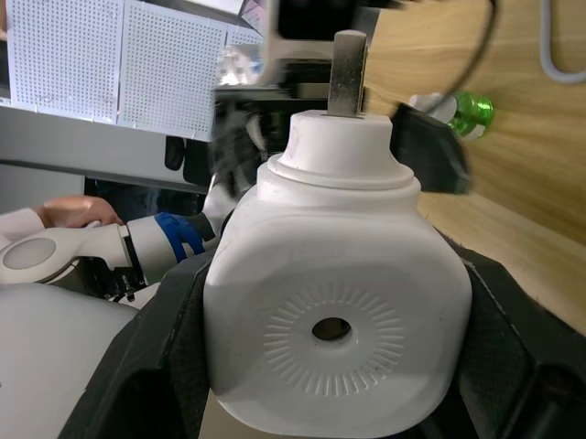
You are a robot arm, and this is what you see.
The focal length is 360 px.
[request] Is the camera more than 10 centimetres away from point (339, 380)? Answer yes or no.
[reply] no
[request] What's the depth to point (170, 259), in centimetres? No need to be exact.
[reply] 32 centimetres
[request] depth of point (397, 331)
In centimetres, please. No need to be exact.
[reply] 7 centimetres
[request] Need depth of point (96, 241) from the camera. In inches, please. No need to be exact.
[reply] 12 inches
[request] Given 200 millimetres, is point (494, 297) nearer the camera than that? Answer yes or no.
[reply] yes
